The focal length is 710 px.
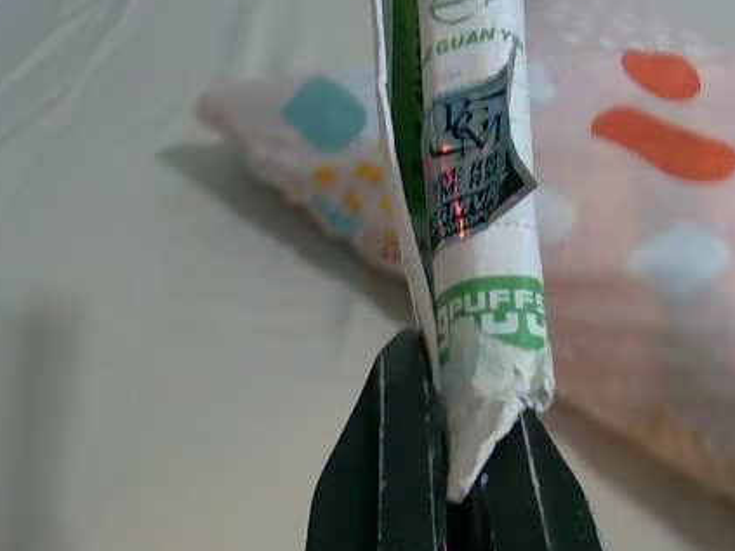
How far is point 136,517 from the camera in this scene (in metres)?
0.341

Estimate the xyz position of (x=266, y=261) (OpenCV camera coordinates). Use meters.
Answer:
(-0.065, -0.010, 0.461)

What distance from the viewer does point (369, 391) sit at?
0.086m

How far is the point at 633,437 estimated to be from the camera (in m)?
0.373

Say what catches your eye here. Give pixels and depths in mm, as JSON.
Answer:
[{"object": "wrapper", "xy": [463, 132], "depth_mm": 100}]

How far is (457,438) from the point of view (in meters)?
0.079

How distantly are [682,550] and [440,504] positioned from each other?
1.178 ft

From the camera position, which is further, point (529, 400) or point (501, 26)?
point (501, 26)

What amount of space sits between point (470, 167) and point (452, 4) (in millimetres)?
33

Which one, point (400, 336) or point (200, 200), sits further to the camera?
point (200, 200)

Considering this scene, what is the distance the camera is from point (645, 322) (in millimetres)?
341

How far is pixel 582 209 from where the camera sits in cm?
36.1

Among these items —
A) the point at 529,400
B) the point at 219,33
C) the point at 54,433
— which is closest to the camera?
the point at 529,400

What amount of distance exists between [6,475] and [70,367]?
6.3cm

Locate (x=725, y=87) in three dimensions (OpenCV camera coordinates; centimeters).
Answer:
(21.5, -11.2, 41.2)

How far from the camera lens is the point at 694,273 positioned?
0.334 meters

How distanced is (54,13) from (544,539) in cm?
69.5

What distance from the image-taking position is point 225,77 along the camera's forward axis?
620 mm
